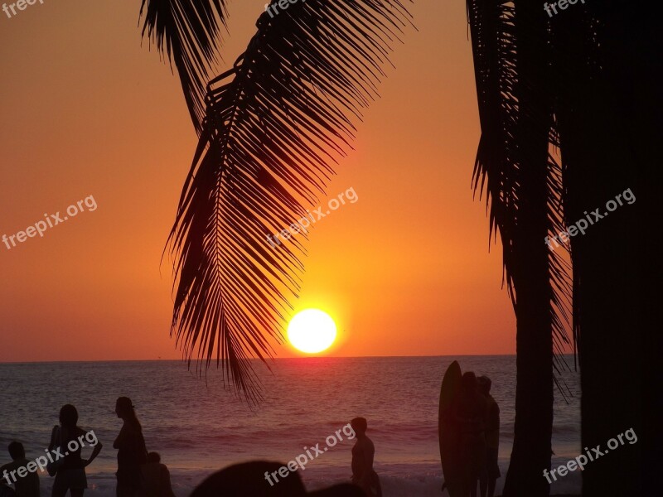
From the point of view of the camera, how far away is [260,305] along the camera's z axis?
11.5ft

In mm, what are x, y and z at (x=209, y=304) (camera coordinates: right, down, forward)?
(-578, 265, 3617)

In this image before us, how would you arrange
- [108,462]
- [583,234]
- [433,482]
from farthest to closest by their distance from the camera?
[108,462], [433,482], [583,234]

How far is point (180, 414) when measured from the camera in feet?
159

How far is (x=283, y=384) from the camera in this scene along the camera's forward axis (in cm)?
6981

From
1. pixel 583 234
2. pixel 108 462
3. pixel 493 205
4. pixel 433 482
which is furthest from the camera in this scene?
pixel 108 462

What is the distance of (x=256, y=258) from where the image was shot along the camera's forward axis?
3.52 metres

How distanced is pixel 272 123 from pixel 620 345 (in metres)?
1.82

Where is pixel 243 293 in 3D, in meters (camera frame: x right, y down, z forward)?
(-0.41, 0.21, 3.55)

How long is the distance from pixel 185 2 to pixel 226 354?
1.67m

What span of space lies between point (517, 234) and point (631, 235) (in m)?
1.69

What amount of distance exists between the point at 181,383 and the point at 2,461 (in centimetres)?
4416

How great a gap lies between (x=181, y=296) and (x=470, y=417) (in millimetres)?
5601

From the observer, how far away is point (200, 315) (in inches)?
141

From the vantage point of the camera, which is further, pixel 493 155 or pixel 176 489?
pixel 176 489

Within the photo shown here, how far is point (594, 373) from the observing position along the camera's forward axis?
9.70ft

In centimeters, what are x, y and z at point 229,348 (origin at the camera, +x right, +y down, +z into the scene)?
(-48, 47, 359)

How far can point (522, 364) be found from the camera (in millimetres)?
6332

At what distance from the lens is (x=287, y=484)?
102cm

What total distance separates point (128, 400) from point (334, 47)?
18.0 feet

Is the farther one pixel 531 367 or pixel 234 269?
pixel 531 367

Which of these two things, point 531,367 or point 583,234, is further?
point 531,367

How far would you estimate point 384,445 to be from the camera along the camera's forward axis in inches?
1291
